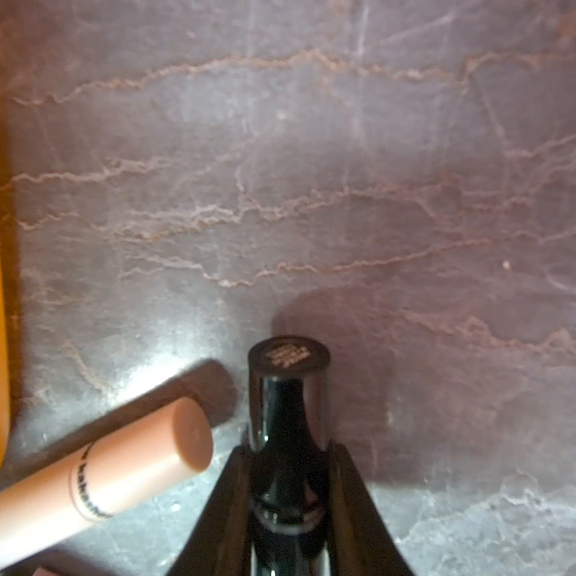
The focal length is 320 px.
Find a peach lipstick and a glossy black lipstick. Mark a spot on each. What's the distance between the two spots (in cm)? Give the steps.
Peach lipstick: pixel (112, 478), depth ≈ 8.1 cm
Glossy black lipstick: pixel (288, 398), depth ≈ 7.1 cm
Offset across the image ≈ 4.9 cm
Depth offset = 8.1 - 7.1 = 1.0 cm
Total distance = √(offset across the image² + depth offset²) = √(4.9² + 1.0²) = 5.0 cm
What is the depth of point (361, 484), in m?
0.077
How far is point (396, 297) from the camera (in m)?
0.086
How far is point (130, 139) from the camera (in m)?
0.079
